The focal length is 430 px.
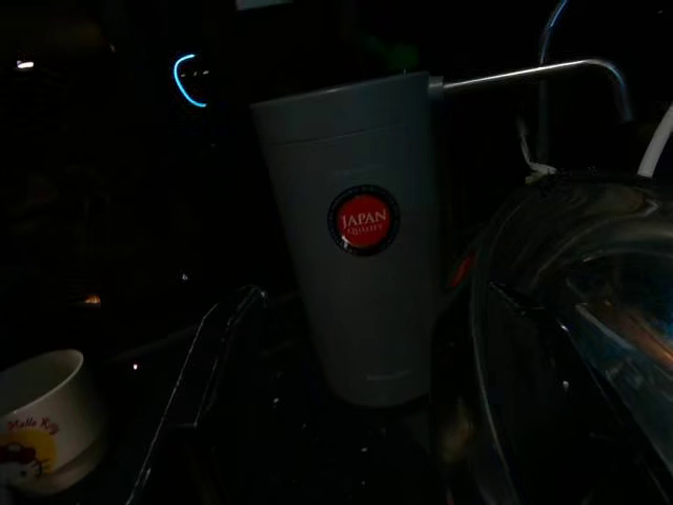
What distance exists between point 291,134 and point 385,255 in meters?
0.103

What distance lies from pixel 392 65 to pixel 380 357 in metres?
0.291

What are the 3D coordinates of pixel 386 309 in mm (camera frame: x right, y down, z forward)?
(35, 44, 315)

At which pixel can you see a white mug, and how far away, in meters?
[42,420], 0.307 meters

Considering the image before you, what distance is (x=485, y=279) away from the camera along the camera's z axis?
0.097 meters

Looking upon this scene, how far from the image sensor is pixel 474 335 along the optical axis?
0.086m

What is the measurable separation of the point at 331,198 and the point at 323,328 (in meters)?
0.108

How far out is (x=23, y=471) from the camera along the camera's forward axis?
0.310 meters

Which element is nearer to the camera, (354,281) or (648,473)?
(648,473)

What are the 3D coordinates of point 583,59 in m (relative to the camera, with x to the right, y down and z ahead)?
(0.146, -0.113, 0.253)

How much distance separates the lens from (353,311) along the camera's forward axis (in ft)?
1.035

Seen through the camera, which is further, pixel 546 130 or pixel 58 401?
pixel 546 130

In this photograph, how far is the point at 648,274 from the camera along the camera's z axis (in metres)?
0.155

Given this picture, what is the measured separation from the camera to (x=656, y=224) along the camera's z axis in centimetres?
14.9

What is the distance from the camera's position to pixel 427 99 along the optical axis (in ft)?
0.935

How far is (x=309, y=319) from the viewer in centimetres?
34.8

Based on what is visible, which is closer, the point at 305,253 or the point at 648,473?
the point at 648,473

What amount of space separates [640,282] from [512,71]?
173mm
